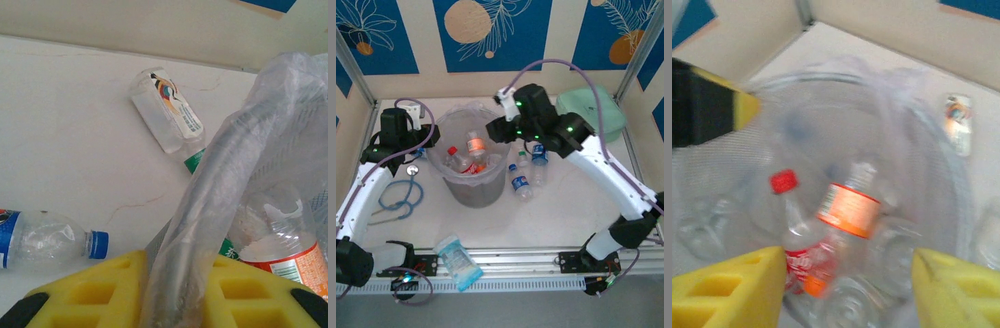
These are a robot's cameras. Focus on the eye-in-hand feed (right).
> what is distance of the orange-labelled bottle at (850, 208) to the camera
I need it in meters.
0.265 m
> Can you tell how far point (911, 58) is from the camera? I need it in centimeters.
62.6 cm
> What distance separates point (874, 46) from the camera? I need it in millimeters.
666 mm
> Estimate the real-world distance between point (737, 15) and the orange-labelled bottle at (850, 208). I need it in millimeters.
613 mm
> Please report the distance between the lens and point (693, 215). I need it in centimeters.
24.9 cm
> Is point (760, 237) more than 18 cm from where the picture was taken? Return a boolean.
True
